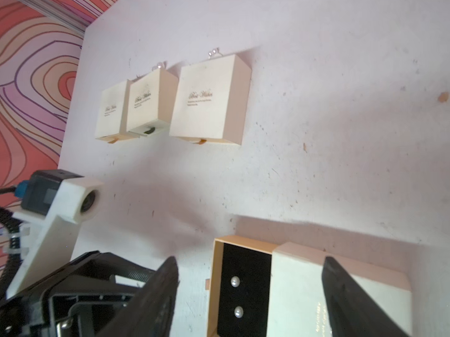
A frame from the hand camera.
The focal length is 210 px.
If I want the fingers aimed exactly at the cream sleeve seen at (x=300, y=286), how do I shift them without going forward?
Shift 3.7 centimetres to the right and 7.0 centimetres down.
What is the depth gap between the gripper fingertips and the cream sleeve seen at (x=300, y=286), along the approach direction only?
That'd be 3.6 centimetres.
